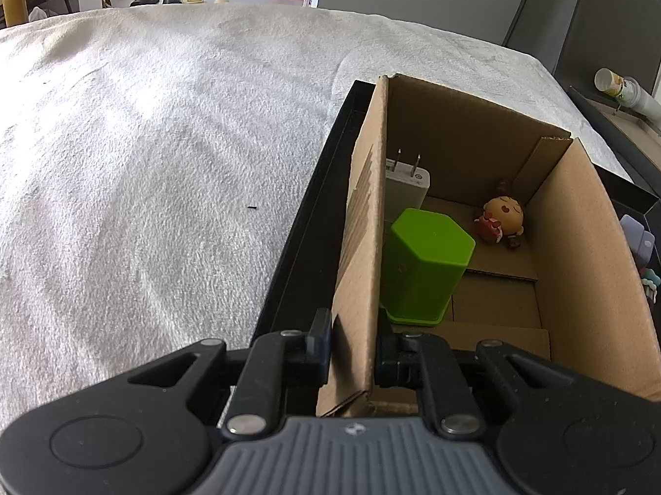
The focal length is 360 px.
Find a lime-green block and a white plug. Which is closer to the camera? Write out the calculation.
Lime-green block: at (428, 251), depth ≈ 18.7 cm
White plug: at (406, 183), depth ≈ 22.2 cm
Comparison: 18.7 < 22.2
Closer: lime-green block
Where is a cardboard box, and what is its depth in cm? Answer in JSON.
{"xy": [569, 284], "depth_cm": 20.5}
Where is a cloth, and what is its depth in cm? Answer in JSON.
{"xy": [125, 140], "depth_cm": 27.4}
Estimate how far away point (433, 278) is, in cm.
18.8
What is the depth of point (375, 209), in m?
0.137
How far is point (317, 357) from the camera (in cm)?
9.2
